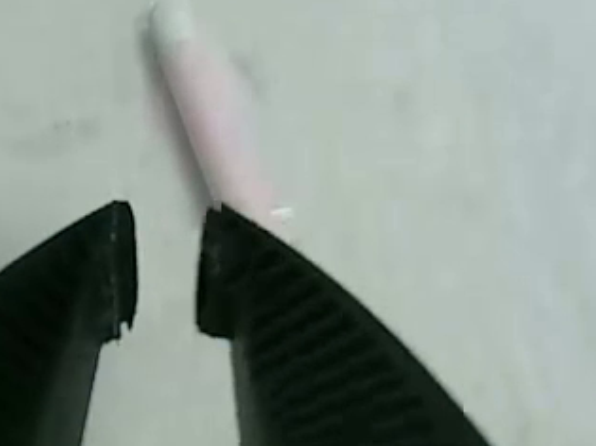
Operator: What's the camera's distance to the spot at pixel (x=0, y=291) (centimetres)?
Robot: 12.0 centimetres.
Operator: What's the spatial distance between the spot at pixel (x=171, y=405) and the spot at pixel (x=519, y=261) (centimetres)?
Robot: 11.4 centimetres.
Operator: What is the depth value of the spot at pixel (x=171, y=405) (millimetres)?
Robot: 247 millimetres.
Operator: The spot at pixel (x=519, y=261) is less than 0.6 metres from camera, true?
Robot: Yes.
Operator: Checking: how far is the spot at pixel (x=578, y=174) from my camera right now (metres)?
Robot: 0.286 metres.
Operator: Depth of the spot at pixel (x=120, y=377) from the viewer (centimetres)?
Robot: 25.0 centimetres.
